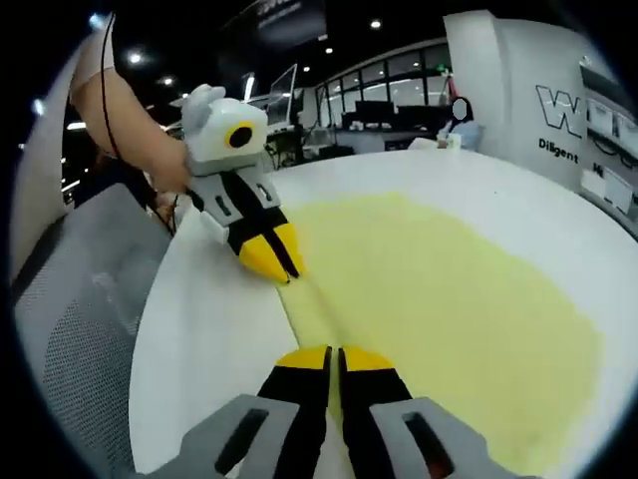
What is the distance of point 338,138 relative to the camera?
2.580 m

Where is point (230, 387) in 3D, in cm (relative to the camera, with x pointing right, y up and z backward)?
(-6.3, -8.7, -10.1)

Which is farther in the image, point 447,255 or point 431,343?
point 447,255

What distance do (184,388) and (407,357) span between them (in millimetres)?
150

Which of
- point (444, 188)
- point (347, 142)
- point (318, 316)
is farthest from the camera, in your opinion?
point (347, 142)

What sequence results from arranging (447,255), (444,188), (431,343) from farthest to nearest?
1. (444,188)
2. (447,255)
3. (431,343)

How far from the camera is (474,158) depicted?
2.097ft

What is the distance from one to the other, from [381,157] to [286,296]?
1.958 feet

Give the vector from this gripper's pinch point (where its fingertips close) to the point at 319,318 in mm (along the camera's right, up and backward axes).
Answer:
(-19, 6, -17)

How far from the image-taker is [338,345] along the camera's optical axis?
0.408 ft

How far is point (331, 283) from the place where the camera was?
0.566 ft

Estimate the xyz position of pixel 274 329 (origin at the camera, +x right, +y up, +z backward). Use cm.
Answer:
(-4.0, -5.8, -14.0)

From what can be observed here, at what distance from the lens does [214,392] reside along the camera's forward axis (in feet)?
0.317

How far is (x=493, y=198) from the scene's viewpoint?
296mm

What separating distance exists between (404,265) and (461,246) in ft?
0.234

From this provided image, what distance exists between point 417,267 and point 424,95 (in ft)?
13.459

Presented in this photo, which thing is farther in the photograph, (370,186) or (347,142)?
(347,142)

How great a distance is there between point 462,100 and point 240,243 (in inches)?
95.84

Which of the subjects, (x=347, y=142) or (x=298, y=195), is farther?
(x=347, y=142)

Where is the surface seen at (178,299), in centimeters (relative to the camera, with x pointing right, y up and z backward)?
(-15.5, -5.2, -17.1)

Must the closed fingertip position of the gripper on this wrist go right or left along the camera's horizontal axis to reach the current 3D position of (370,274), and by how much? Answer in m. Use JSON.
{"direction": "right", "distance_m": 0.023}

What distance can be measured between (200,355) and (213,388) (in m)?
0.031

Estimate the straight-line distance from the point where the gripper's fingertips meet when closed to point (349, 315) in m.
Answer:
0.018

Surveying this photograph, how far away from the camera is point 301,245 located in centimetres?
22.7

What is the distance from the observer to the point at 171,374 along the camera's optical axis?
10.2 centimetres

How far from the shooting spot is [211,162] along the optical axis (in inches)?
6.19

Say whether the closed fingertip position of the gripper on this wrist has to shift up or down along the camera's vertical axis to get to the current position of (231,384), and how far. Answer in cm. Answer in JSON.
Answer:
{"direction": "down", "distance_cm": 3.0}
